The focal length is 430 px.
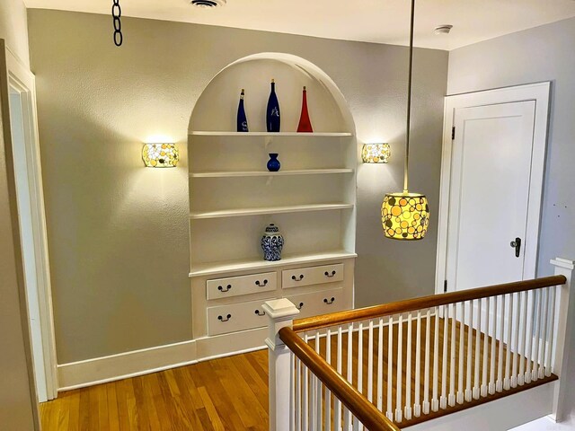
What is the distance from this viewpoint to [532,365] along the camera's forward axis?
2895 mm

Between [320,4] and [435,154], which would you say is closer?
[320,4]

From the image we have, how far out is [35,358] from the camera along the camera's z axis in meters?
2.74

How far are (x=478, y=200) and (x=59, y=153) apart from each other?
3309 millimetres

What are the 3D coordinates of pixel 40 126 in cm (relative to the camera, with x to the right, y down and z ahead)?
(-155, -56, 272)

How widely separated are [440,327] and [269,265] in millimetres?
1693

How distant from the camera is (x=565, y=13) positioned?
9.63ft

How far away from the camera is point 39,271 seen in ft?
8.64

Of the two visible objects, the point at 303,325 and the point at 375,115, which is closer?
the point at 303,325

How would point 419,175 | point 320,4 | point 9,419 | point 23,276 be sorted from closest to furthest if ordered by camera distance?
point 9,419, point 23,276, point 320,4, point 419,175

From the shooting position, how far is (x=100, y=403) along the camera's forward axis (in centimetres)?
282

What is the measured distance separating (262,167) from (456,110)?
1.84m

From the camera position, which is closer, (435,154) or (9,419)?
(9,419)

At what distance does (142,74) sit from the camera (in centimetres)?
293

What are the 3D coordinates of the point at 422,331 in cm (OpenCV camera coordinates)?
(123, 106, 395)

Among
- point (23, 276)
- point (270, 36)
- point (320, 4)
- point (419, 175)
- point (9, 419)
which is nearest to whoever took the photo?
point (9, 419)

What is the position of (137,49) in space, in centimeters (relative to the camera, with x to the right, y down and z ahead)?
(-100, -111, 290)

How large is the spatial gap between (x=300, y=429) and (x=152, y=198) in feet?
6.19

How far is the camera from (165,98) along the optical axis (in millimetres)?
3016

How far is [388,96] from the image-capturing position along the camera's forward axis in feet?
12.3

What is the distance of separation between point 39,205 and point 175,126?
101cm

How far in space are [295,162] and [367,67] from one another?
100cm

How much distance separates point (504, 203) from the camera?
141 inches
